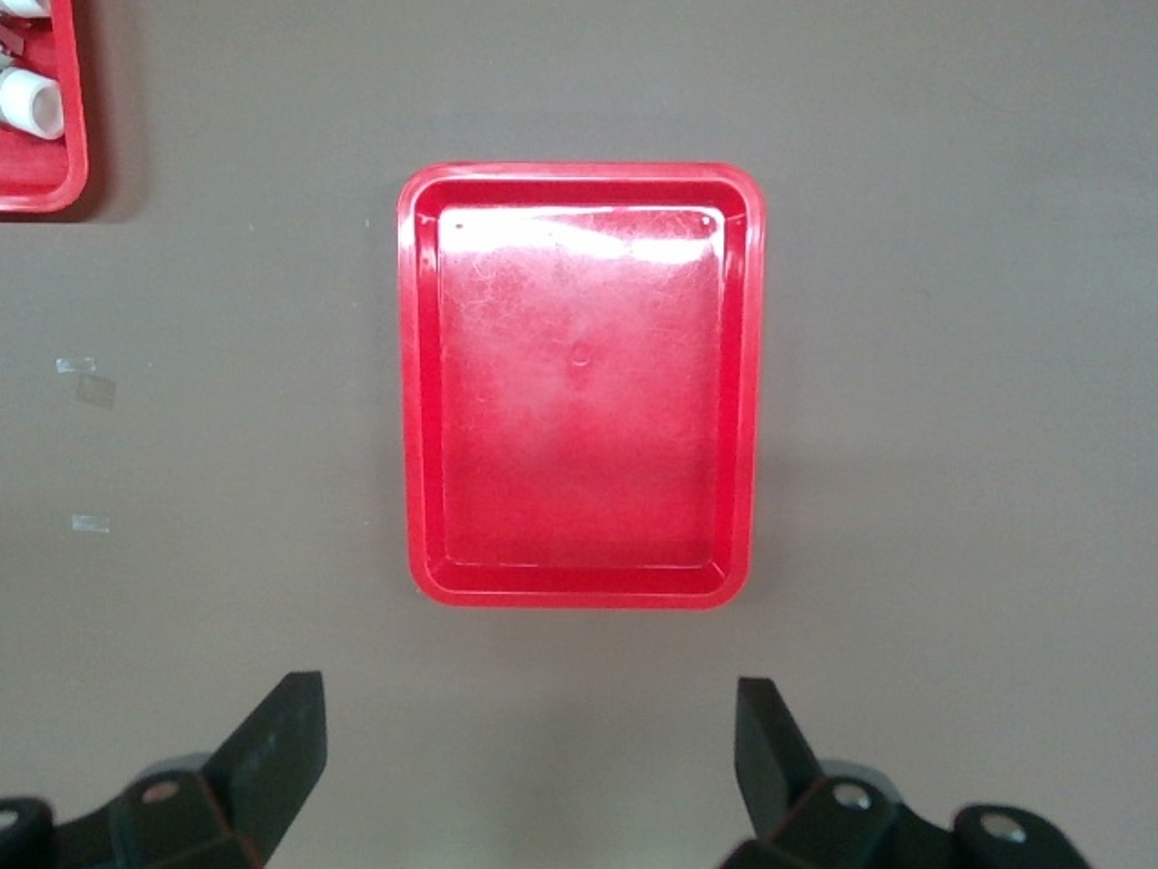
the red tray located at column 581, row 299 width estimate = 10 in
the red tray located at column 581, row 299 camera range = 21 in
